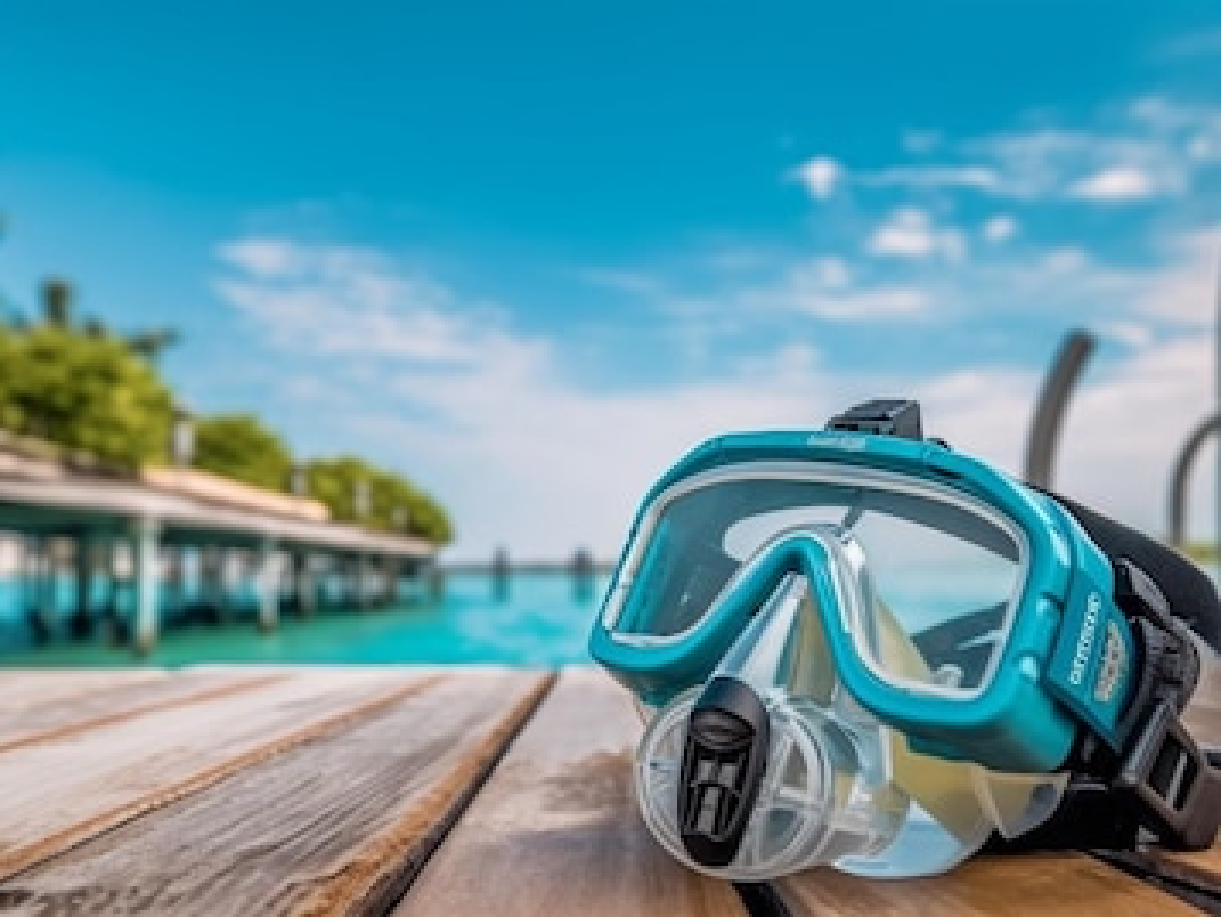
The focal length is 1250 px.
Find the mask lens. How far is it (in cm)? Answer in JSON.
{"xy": [856, 511], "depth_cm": 43.7}
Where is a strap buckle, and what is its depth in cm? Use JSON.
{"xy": [1174, 781], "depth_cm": 40.7}
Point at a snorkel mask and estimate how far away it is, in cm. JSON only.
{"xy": [921, 662], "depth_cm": 43.0}
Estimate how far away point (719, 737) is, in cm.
36.0
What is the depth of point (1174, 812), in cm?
39.9
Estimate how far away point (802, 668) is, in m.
0.416
